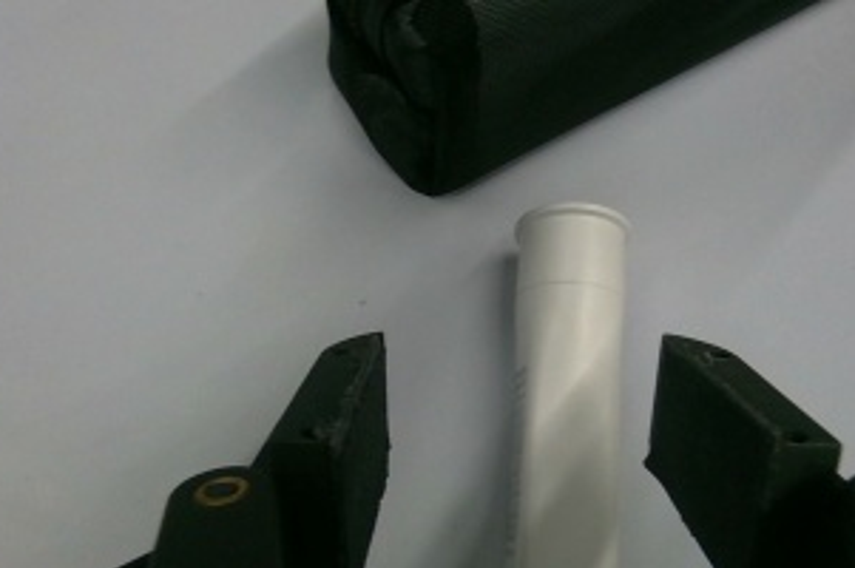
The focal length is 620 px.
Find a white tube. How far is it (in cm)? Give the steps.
Pixel: (569, 427)
Opposite edges: (522, 426), (621, 428)
Apparent span = √((621 − 522)² + (428 − 426)²) = 99 px
Physical span ≈ 2.1 cm
Depth = focal length × physical span ÷ apparent span = 620 × 2.1 ÷ 99 = 13.2 cm
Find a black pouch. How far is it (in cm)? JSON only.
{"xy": [535, 69], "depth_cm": 13.0}
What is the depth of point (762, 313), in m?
0.158
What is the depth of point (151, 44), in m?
0.176
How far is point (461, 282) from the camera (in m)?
0.156
